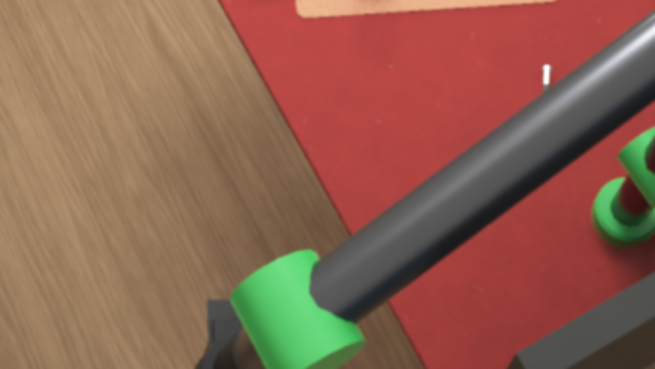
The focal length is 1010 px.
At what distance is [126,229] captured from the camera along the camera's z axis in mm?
2012

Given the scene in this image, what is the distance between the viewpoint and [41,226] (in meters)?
2.026

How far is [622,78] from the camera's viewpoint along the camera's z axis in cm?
55.6

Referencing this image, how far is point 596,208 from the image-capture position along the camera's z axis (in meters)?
1.116

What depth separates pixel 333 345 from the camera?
56.5 centimetres

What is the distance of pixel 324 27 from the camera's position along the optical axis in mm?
1247
